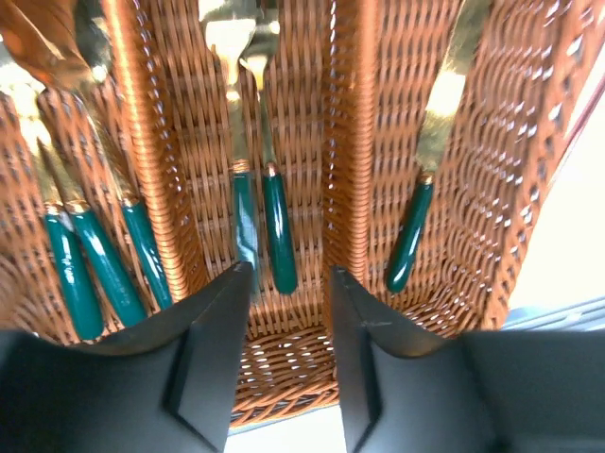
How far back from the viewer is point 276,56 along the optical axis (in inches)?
6.99

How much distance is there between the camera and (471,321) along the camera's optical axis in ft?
0.82

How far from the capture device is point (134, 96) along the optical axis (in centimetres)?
12.5

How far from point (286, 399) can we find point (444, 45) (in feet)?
0.73

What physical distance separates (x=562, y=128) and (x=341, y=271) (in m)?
0.13

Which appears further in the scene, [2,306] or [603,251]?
[603,251]

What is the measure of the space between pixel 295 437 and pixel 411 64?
323mm

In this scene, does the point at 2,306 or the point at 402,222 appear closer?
the point at 2,306

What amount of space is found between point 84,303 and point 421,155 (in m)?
0.21

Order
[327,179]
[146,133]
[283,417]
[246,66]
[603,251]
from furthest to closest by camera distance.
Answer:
1. [603,251]
2. [283,417]
3. [327,179]
4. [246,66]
5. [146,133]

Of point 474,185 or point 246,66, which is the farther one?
point 474,185

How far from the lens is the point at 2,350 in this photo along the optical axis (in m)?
0.04

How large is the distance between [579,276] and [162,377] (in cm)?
39.7

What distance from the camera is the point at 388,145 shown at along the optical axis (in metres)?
0.21

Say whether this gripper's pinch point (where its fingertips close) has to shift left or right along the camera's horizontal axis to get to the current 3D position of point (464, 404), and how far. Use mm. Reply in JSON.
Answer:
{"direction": "right", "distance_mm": 25}

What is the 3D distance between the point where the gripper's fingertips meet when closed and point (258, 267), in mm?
84

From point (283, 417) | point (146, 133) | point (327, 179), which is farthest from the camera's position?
point (283, 417)

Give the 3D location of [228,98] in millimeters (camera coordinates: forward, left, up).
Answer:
(180, 36, 64)

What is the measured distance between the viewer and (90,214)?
0.18m

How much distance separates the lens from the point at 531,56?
6.80 inches

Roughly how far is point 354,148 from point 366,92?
23mm

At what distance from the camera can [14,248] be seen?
188mm

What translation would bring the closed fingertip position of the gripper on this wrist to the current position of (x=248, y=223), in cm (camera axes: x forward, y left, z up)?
(6.0, 2.5, 2.0)

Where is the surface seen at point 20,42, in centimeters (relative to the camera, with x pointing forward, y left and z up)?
(14.0, 10.7, 7.1)

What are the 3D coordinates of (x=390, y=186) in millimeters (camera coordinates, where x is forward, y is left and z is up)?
(229, -54, 27)

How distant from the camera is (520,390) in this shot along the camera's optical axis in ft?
0.10

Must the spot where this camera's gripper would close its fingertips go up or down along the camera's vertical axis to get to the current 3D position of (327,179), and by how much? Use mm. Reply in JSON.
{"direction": "up", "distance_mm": 45}
